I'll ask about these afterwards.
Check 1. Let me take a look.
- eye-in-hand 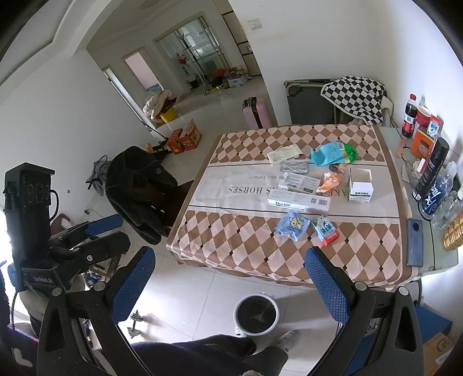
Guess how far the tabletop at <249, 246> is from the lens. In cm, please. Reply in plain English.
Maybe 54.5 centimetres.
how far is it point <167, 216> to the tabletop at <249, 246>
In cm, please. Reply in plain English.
Close to 88.6 centimetres.
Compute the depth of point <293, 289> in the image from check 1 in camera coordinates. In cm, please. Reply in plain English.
101.4 centimetres from the camera.
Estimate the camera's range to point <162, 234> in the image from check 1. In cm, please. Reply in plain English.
Maybe 122.8 centimetres.
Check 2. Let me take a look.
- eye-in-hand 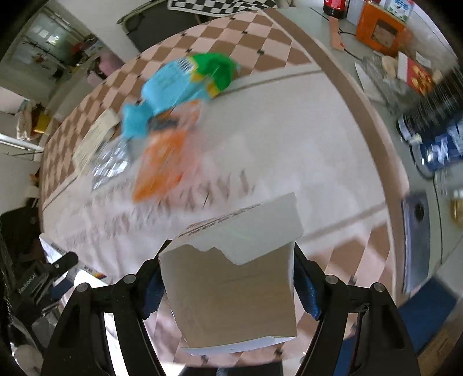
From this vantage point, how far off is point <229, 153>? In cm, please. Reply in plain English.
22.0 centimetres or so.
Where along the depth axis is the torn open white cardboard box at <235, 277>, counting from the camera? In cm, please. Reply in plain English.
Approximately 7.5 centimetres.
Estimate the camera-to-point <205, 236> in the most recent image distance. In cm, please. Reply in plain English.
It's roughly 7.9 centimetres from the lens.
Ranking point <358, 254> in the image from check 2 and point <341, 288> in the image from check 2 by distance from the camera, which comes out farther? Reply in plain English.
The more distant is point <358, 254> in the image from check 2.
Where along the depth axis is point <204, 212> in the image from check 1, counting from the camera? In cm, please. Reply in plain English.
About 70.0 centimetres.
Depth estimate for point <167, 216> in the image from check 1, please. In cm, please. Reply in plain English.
126.1 centimetres.
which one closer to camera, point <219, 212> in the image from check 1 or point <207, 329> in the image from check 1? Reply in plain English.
Point <219, 212> in the image from check 1 is closest.
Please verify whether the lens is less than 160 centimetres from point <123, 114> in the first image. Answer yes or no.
No
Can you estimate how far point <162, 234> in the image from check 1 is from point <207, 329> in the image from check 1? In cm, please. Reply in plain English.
Estimated: 79.4 centimetres.
